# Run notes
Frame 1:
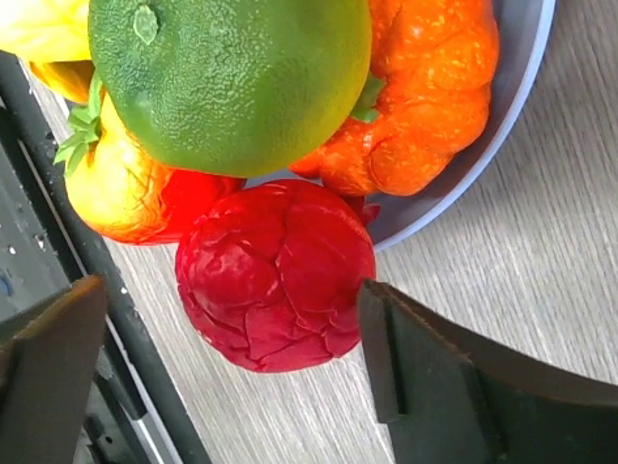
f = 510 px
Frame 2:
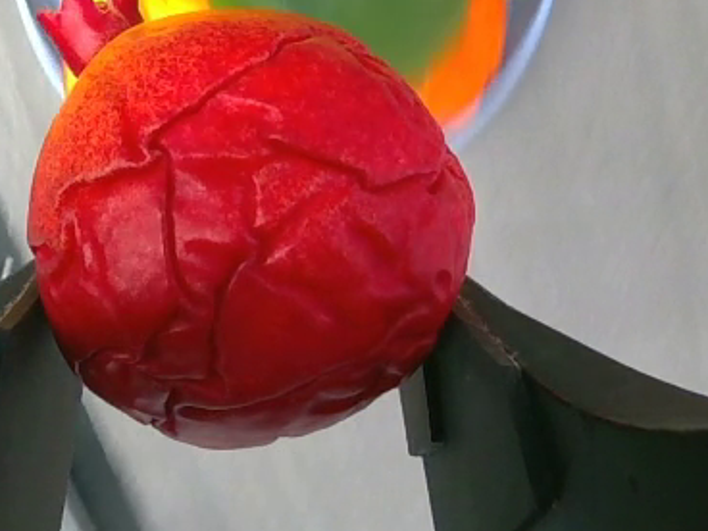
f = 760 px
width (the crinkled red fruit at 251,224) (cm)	6.2
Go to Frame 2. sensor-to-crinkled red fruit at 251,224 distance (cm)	9.1
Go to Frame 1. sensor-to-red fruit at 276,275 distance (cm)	14.5
